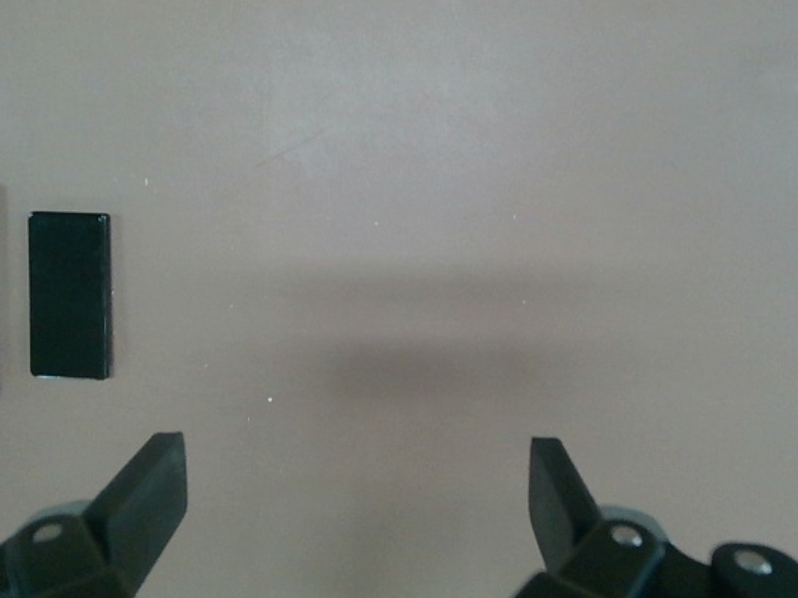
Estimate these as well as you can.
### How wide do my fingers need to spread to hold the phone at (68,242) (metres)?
Best guess: 0.075 m.

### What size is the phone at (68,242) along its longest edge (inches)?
around 6.1 in

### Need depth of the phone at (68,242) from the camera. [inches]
The camera is 21.1 in from the phone at (68,242).

